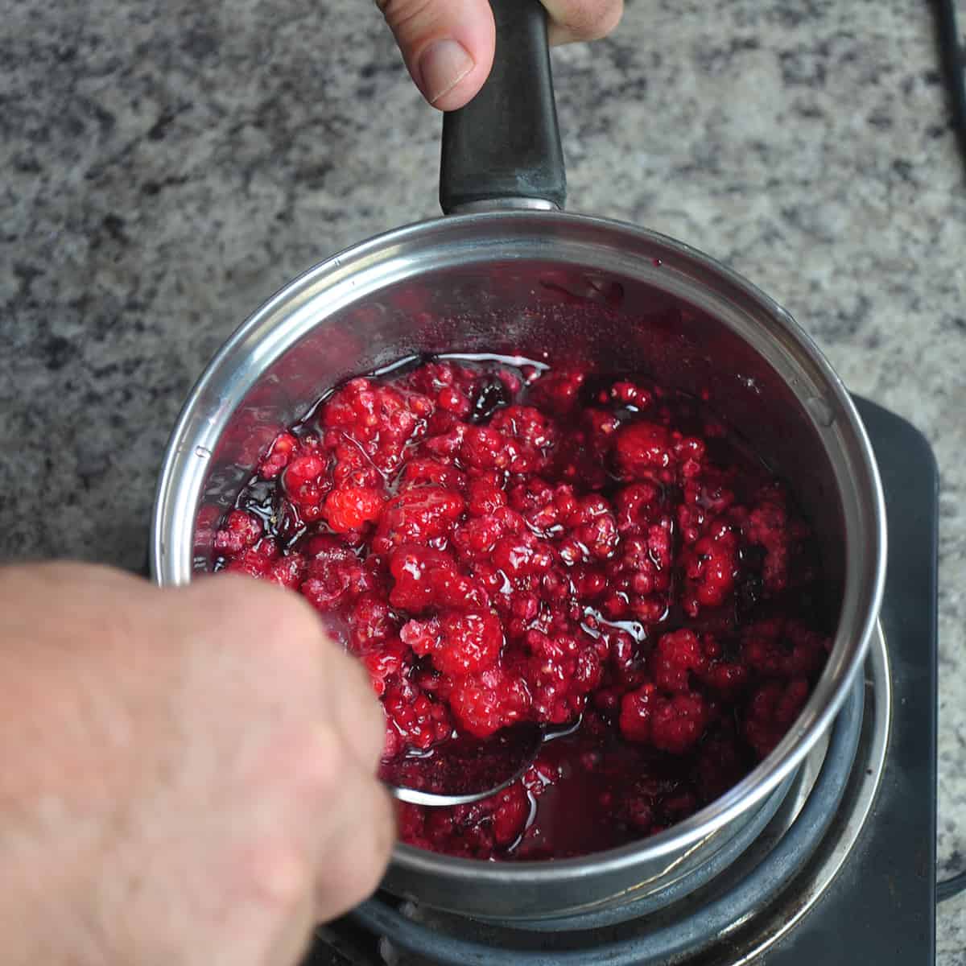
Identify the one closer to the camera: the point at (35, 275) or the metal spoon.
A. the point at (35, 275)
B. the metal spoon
B.

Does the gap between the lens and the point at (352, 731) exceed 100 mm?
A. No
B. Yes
B.

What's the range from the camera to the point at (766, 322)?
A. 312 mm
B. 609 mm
A.

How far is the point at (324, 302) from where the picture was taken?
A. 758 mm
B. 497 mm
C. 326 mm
C.

